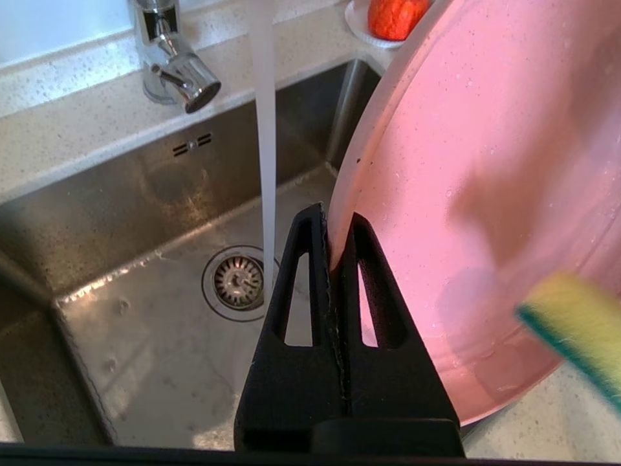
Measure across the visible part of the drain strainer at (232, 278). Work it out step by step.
True span ~ 11.5 cm
Edges: (232, 246), (233, 320)
Apparent span = sqrt((233 - 232)**2 + (320 - 246)**2) = 74 px
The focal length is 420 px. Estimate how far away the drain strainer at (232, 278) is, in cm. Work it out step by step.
Depth = focal length * true span / apparent span = 420 * 11.5 / 74 = 65.3 cm
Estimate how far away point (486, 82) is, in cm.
14.0
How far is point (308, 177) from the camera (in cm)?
73.8
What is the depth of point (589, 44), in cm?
15.4
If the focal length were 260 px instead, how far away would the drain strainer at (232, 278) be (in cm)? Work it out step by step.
Depth = focal length * true span / apparent span = 260 * 11.5 / 74 = 40.4 cm
